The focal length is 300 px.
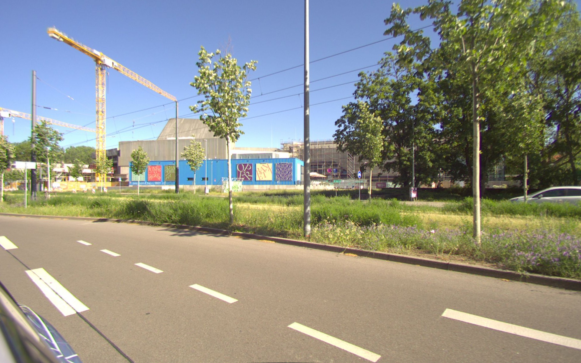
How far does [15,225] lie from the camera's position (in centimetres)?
1273

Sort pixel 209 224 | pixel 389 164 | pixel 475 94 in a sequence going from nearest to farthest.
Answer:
pixel 475 94 < pixel 209 224 < pixel 389 164

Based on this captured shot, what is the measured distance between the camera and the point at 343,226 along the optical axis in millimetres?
7947

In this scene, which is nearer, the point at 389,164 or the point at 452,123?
the point at 452,123

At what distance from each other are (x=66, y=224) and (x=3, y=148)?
73.4 ft

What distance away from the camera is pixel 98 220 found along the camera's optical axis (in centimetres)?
1327

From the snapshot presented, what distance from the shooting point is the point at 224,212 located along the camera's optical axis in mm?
11479

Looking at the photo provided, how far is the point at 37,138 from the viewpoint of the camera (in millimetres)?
20315

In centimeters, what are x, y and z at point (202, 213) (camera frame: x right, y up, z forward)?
(-313, -122, 1139)

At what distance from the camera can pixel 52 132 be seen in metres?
21.5

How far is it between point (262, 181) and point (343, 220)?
70079 mm

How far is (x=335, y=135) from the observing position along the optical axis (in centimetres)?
3237

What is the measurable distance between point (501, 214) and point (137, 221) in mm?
14235

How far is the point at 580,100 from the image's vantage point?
24.7 m

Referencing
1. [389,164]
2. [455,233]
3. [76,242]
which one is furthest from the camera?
[389,164]

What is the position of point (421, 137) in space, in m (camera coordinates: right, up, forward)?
(12.65, 3.91, 28.26)

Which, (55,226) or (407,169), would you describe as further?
(407,169)

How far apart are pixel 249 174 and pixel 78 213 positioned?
63.6m

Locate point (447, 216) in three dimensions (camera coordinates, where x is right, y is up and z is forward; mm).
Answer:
(6014, -1297, 11230)

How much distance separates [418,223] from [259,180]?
7150 cm

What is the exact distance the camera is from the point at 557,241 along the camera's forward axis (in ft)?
14.7

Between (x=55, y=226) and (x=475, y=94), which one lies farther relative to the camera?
(x=55, y=226)

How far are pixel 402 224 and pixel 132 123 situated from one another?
2752cm
